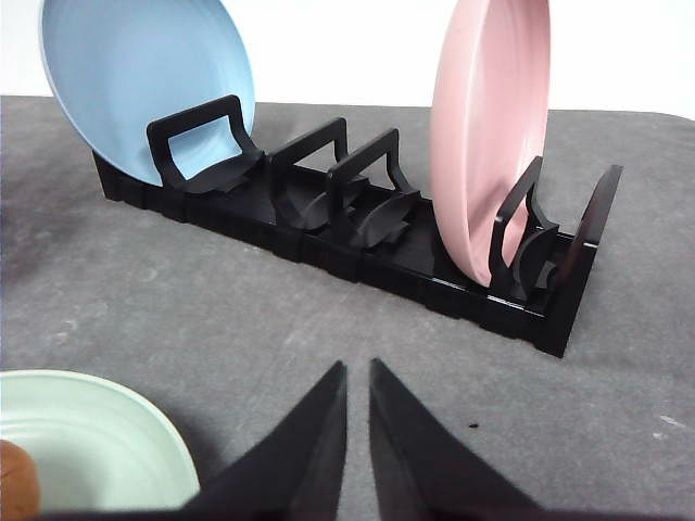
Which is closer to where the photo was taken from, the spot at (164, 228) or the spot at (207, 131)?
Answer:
The spot at (164, 228)
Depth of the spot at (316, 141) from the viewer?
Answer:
0.387 meters
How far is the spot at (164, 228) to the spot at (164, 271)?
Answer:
0.063 meters
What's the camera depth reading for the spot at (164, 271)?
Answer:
0.353 meters
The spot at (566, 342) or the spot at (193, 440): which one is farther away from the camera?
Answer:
The spot at (566, 342)
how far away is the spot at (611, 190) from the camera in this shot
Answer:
0.300 meters
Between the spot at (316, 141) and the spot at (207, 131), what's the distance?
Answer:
0.136 meters
